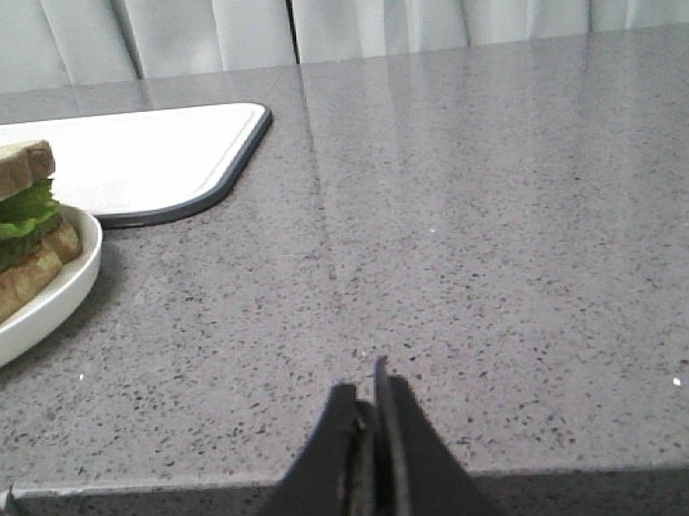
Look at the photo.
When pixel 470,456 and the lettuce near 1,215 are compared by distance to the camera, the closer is pixel 470,456.
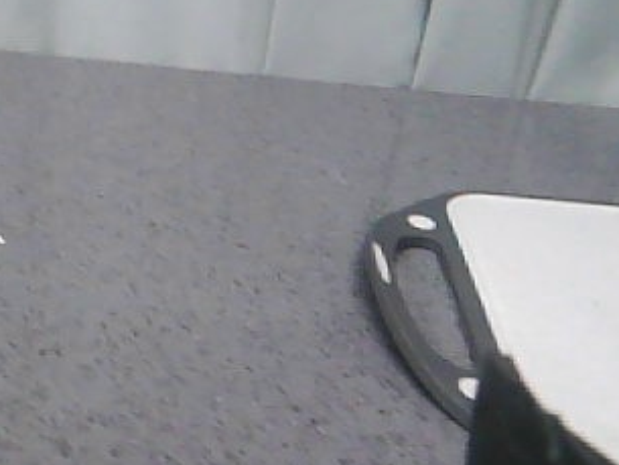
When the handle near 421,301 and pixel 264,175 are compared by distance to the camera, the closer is the handle near 421,301.
